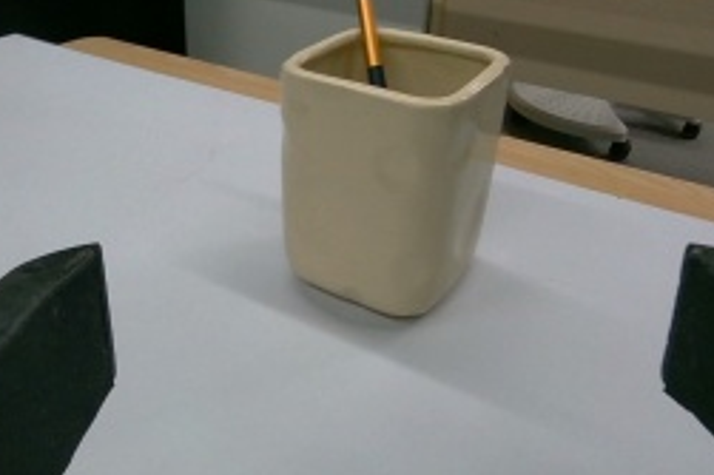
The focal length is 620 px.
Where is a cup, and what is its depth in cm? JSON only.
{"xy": [391, 172], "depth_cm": 23.7}
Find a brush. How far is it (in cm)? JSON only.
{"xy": [368, 21], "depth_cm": 29.1}
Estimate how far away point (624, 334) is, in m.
0.28
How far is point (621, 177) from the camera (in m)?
0.45
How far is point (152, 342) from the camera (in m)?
0.27
